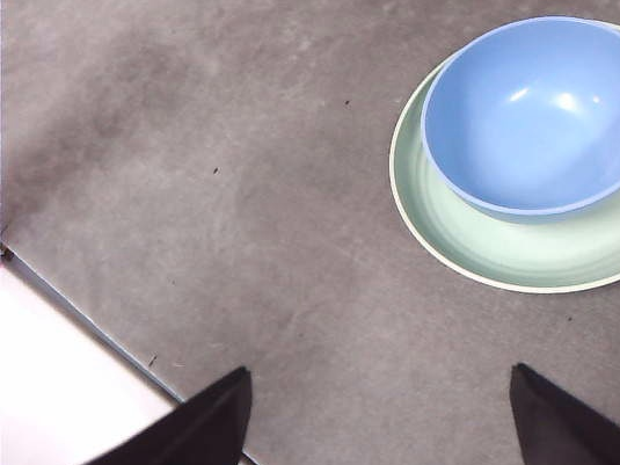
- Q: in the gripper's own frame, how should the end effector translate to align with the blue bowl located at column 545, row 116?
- I'd say 11.6 cm to the right and 3.1 cm up.
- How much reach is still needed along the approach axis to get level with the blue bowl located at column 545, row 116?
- 27.7 cm forward.
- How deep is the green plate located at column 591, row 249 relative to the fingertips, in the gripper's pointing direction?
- I'd say 20.1 cm.
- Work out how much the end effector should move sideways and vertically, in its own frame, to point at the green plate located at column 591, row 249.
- Aligning the claw with the green plate located at column 591, row 249 in gripper coordinates takes 13.1 cm to the right and 4.2 cm down.
